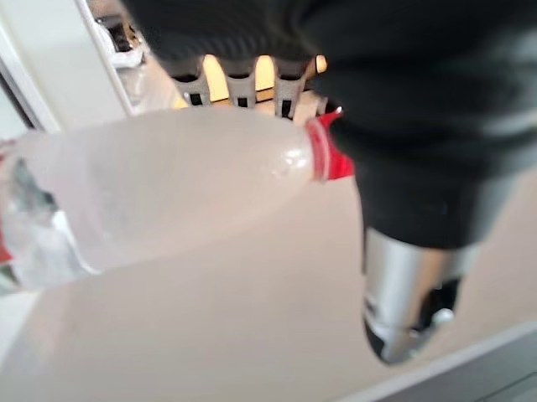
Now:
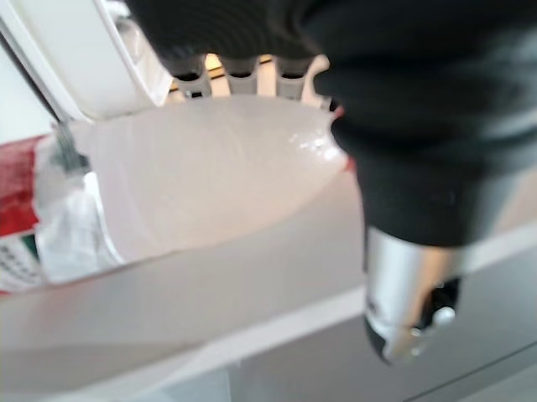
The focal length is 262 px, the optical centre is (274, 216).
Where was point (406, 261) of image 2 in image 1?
on the gripper
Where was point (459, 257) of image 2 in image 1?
on the gripper
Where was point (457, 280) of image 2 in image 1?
on the gripper
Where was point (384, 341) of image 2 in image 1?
on the gripper
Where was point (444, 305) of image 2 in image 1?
on the gripper
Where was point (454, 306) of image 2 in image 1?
on the gripper
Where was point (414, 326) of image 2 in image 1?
on the gripper
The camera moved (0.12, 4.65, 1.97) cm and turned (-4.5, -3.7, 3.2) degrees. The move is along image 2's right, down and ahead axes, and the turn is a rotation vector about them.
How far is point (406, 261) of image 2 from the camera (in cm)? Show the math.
Same point in image 1: it moves with the camera, so can't triangulate
Depth by eye ≈ 7.0 cm
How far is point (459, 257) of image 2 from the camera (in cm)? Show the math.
Same point in image 1: it moves with the camera, so can't triangulate
Depth by eye ≈ 6.7 cm
